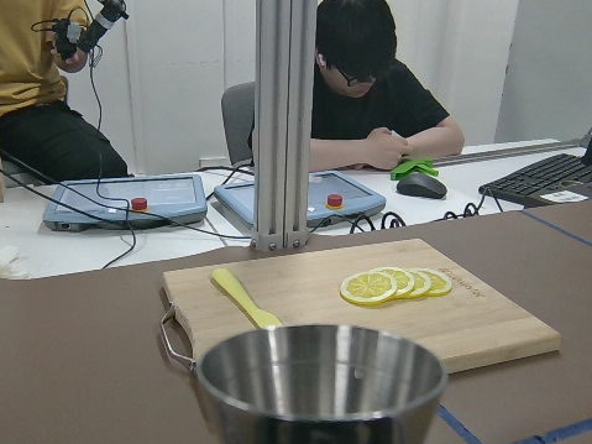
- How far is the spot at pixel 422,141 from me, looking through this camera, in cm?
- Close to 150.8 cm.
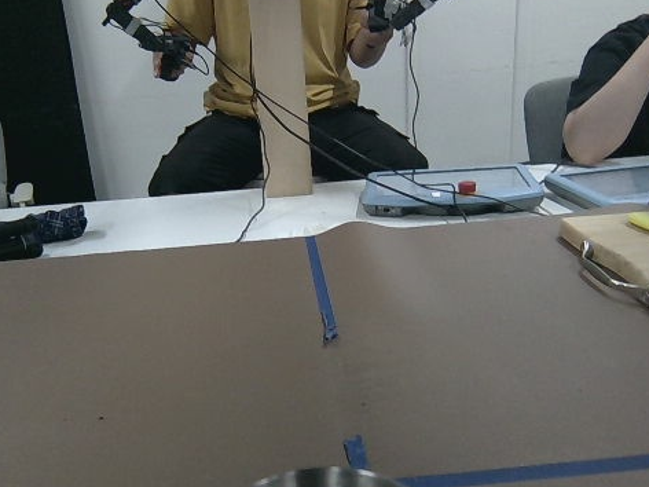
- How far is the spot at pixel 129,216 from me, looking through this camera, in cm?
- Close to 120.5 cm.
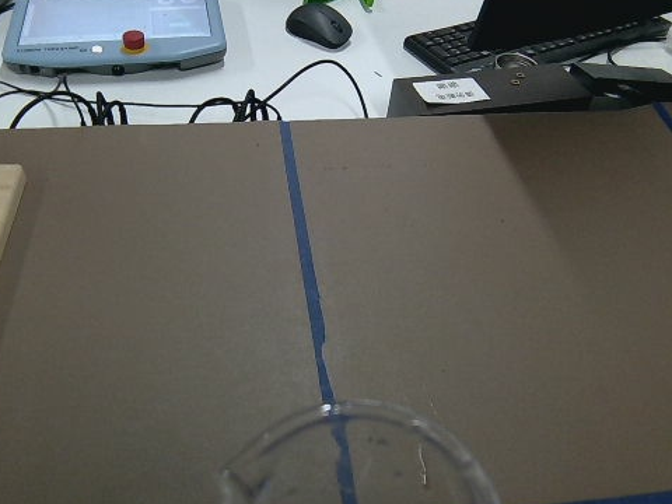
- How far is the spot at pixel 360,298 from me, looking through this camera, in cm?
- Close to 48.7 cm.
